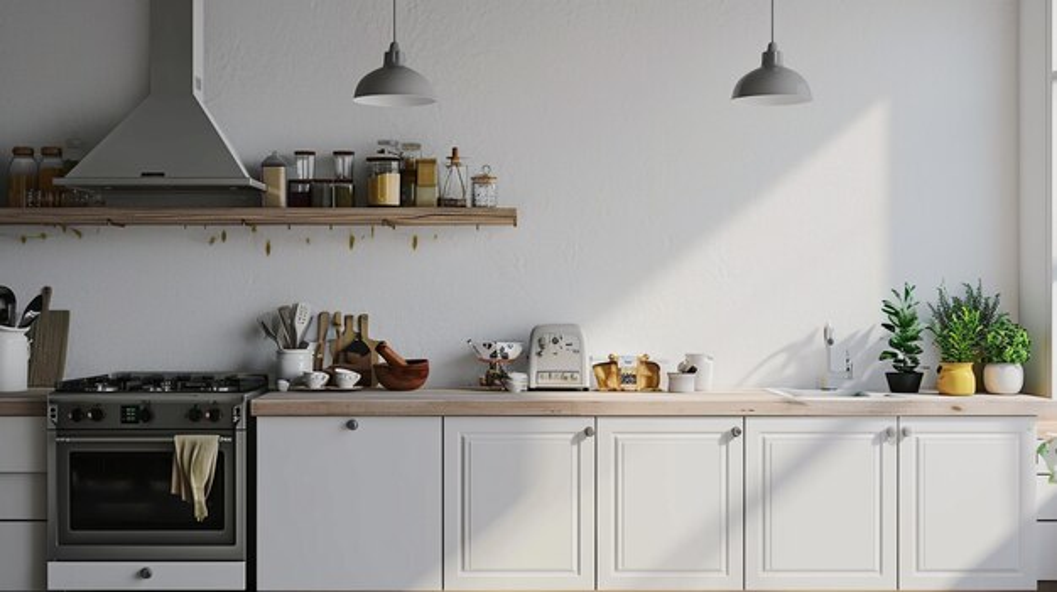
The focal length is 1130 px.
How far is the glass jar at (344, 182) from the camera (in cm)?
491.8
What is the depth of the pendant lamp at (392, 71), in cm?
412.5
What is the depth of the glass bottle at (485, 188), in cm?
485.5
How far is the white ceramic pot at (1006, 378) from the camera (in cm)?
474.6
